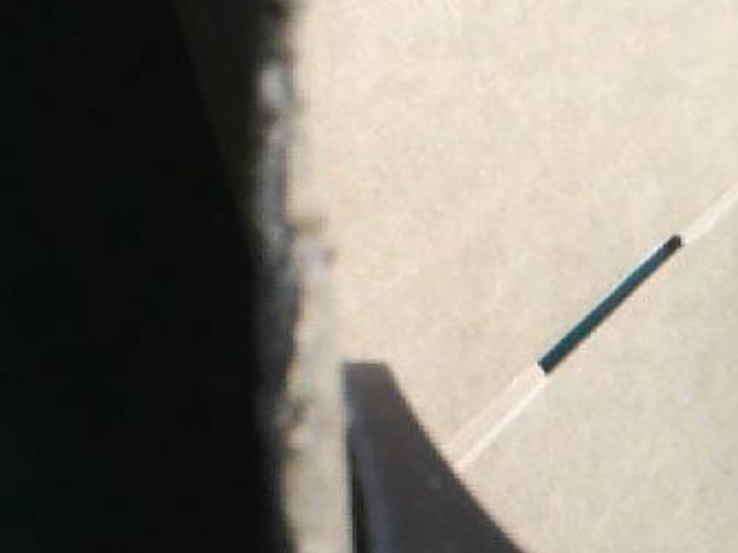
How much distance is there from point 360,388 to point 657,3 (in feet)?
0.579

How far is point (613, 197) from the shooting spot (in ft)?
0.818

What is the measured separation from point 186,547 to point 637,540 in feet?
0.656

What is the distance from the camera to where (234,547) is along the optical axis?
0.083 metres

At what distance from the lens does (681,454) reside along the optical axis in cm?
27.7

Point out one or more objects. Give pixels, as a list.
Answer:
- box [538, 16]

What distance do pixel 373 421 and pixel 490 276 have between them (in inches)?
4.81

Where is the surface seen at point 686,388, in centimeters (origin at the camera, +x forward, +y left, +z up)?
(27.7, -7.7, -2.7)

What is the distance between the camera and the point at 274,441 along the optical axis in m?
0.099

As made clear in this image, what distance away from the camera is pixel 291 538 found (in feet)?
0.278

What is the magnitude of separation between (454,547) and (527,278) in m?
0.151

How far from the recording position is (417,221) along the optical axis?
8.10 inches

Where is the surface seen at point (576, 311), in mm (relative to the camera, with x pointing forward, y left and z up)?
(243, -45, -7)

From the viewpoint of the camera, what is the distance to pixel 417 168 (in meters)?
0.204

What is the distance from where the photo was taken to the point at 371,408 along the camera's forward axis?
0.346 feet
